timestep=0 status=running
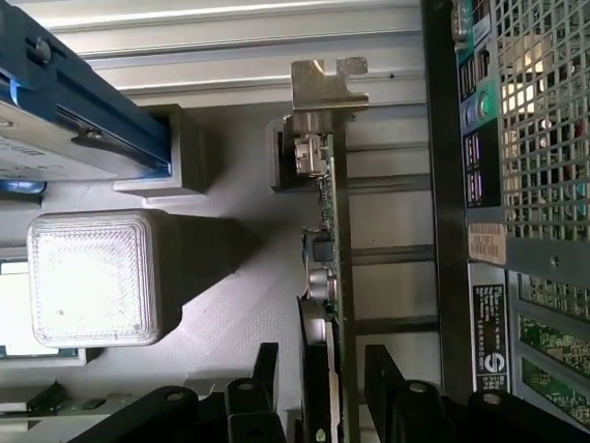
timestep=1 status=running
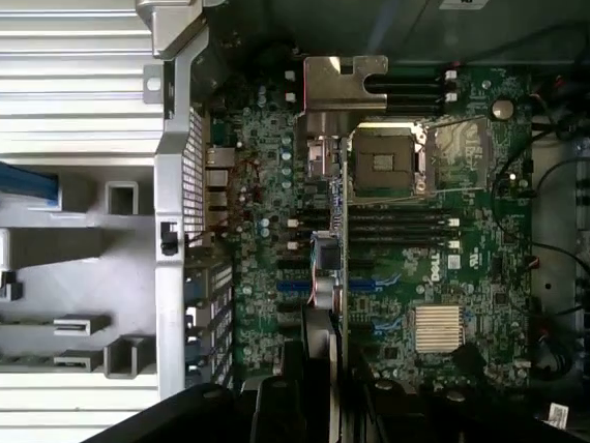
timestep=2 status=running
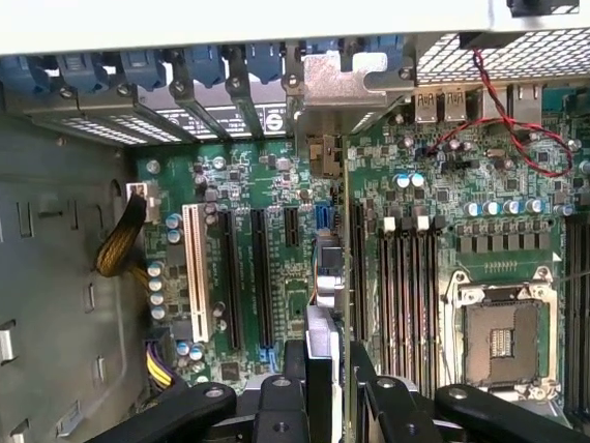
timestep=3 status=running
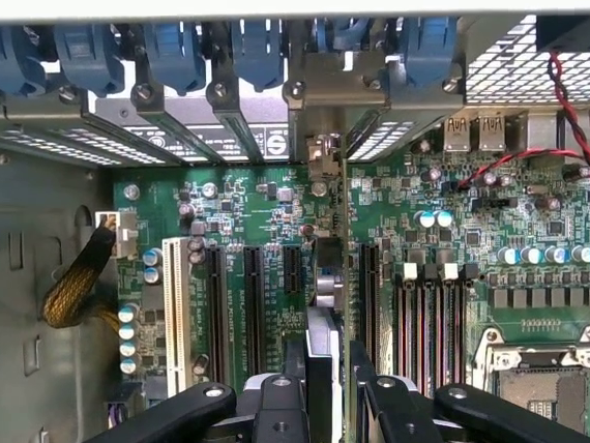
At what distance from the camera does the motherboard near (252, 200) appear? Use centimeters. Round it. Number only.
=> 22
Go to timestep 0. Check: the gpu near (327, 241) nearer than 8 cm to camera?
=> Nope.
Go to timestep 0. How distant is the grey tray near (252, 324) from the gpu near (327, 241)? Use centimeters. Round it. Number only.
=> 10
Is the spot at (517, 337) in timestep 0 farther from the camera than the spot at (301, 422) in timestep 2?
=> Yep.
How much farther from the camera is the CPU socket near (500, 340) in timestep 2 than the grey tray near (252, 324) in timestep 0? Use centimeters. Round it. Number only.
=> 4
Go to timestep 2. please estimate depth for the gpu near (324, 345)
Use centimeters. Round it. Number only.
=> 14
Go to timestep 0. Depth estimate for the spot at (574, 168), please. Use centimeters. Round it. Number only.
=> 12
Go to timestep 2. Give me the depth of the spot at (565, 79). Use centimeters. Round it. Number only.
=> 23
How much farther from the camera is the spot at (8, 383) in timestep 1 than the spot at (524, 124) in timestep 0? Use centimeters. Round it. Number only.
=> 26
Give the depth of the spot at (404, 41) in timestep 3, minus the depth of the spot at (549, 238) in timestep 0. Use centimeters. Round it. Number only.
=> -4
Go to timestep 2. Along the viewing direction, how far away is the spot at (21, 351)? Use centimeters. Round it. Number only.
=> 15
